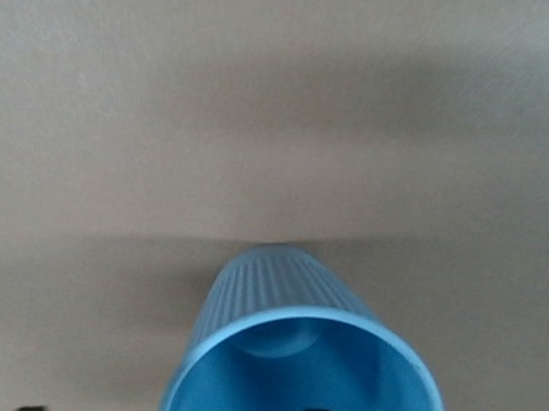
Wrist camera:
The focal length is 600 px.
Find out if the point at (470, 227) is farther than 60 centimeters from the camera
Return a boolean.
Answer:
false
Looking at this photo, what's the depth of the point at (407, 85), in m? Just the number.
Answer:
0.253
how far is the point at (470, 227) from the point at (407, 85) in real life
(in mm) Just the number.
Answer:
68
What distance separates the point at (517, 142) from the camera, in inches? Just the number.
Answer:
10.3
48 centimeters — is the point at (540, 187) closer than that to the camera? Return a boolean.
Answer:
true
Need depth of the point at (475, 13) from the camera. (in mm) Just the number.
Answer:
249
